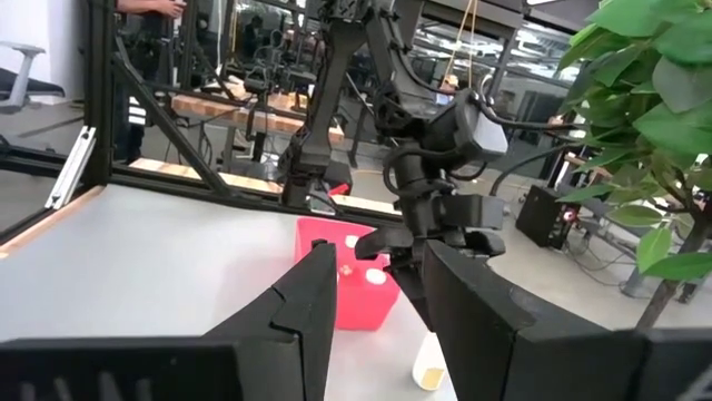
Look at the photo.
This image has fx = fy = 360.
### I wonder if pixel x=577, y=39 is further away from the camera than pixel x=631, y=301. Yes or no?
no

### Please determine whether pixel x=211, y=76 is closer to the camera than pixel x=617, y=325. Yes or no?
yes

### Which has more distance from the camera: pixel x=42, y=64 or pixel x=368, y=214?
pixel x=42, y=64

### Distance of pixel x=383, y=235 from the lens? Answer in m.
0.33

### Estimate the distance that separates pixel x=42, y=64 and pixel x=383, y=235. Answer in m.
3.19

